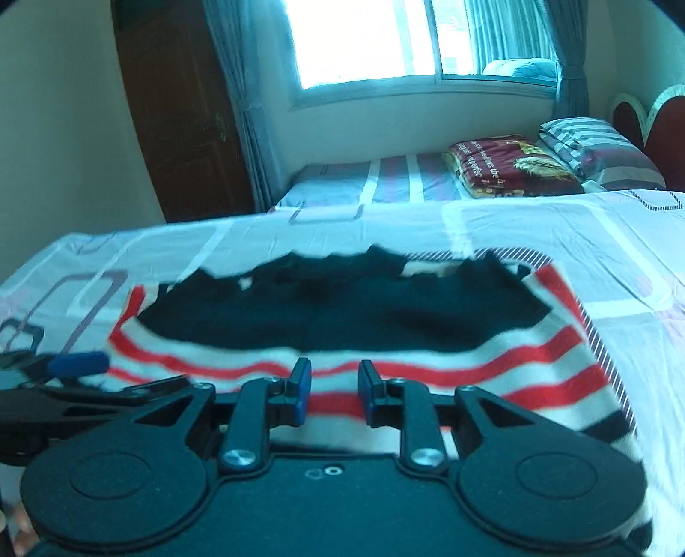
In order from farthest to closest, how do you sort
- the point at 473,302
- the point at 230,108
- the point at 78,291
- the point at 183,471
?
the point at 230,108 → the point at 78,291 → the point at 473,302 → the point at 183,471

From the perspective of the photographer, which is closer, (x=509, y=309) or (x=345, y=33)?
(x=509, y=309)

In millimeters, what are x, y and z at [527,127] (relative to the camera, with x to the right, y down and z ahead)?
(1123, -974, 1443)

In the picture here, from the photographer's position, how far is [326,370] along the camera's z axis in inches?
8.36

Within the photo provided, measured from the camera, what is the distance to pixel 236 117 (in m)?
1.63

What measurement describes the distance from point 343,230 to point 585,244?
308mm

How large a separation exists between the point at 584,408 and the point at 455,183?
133.0cm

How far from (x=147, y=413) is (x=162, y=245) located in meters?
0.50

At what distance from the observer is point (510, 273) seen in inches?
10.06

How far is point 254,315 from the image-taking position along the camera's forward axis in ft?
0.94

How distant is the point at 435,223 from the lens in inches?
15.09

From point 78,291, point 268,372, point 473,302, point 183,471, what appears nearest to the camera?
point 183,471

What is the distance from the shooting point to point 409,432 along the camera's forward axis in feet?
0.22

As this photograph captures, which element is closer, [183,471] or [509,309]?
[183,471]

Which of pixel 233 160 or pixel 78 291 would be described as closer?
pixel 78 291

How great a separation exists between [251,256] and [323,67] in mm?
1827

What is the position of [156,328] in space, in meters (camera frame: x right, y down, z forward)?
(-0.179, 0.035, 0.280)

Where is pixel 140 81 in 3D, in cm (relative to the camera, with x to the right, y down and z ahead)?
(-139.7, -150.6, 156.5)

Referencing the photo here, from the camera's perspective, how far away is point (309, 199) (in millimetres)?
1339

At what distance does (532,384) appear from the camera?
165mm

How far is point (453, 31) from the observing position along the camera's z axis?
1.96 meters

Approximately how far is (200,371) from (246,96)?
1.79 m

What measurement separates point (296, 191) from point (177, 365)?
1.34 meters
